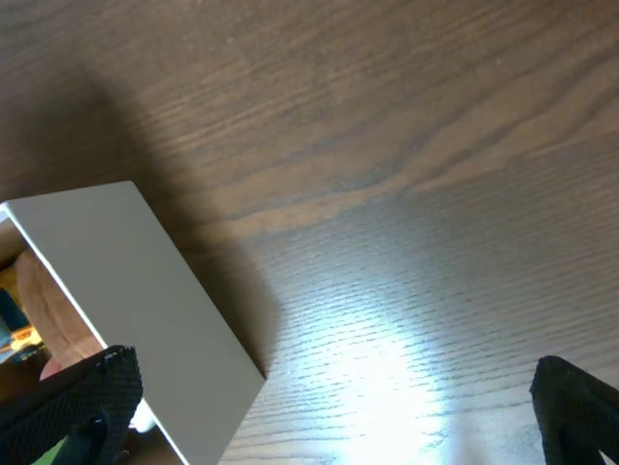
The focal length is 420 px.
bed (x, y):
Can't see any bed
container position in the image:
[130, 297]
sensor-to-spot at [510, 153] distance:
253 mm
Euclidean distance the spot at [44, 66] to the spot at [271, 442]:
336 mm
